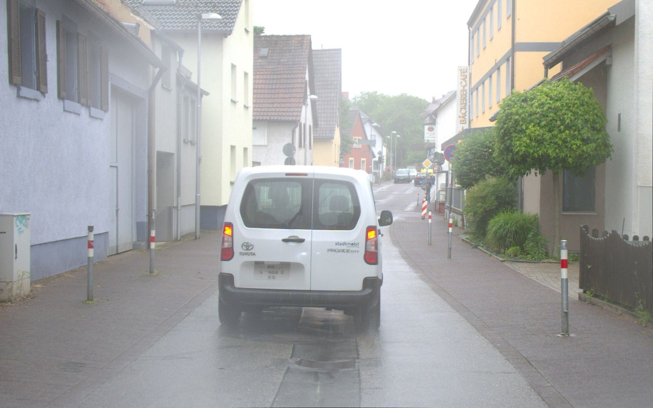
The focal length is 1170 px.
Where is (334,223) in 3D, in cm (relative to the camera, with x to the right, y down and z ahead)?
(11, 24, 1202)

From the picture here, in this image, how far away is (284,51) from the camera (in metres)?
65.4

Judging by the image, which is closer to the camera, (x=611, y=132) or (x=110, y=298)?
(x=110, y=298)

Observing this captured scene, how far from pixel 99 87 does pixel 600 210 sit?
12.7 meters

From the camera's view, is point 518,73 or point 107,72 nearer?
point 107,72

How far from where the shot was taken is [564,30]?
1492 inches

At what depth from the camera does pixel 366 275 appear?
472 inches

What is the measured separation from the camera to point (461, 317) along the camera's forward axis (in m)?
14.2

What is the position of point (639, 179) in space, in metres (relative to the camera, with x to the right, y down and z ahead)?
(6.67, -0.43, 24.67)

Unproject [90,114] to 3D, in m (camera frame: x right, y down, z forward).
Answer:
(-4.00, -1.46, 19.96)

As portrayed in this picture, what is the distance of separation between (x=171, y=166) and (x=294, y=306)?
1994cm

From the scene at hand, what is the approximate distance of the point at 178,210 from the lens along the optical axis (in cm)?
3145

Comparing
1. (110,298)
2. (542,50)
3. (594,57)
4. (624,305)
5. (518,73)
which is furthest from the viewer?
(518,73)

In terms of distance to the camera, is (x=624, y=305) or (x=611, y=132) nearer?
(x=624, y=305)

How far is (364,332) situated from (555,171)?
15912 millimetres

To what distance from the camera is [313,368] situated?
33.4 ft

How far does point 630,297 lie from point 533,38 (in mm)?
25709

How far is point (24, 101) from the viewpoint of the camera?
51.0ft

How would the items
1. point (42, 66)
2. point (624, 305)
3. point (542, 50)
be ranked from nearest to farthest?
point (624, 305)
point (42, 66)
point (542, 50)

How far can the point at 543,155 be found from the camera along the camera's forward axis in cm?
2462

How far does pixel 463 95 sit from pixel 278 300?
5846 cm

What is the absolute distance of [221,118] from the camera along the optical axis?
38.0m

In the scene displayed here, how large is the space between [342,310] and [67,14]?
28.1 feet
